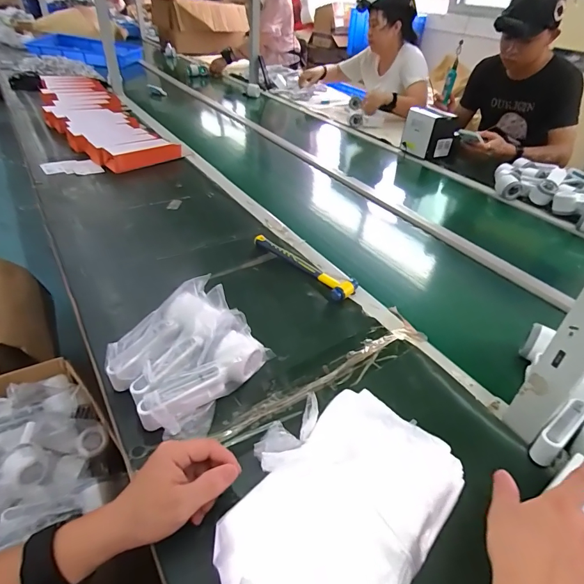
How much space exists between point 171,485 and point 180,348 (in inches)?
7.45

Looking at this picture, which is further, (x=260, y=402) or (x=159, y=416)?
(x=260, y=402)

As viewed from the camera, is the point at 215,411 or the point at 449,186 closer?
the point at 215,411

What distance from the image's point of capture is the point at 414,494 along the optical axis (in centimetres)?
38.5

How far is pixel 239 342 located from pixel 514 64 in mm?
1420

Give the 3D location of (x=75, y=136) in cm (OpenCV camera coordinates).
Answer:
(-63.7, -46.2, 113.8)

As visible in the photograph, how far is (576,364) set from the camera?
38.9 cm

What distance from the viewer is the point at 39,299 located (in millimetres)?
1282

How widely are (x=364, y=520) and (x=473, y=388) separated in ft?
0.90

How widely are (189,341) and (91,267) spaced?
0.40 metres

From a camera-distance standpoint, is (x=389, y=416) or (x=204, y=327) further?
(x=204, y=327)

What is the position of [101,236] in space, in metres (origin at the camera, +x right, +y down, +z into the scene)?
(-0.403, -0.119, 0.827)

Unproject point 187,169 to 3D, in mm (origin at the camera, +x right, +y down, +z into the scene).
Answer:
(-302, -358, 1105)

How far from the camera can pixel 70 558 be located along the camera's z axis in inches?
13.69

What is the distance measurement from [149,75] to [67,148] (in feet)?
4.05

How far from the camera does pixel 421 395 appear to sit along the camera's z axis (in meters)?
0.51

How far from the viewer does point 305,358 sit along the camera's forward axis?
1.890ft

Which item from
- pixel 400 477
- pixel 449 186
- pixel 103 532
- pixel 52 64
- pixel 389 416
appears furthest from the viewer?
pixel 52 64

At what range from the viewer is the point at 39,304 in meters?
1.28

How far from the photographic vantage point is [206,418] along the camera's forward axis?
0.49m

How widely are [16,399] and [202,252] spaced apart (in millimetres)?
487

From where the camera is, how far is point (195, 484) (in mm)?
371

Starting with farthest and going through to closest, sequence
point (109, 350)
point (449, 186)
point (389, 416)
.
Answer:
point (449, 186) > point (109, 350) > point (389, 416)
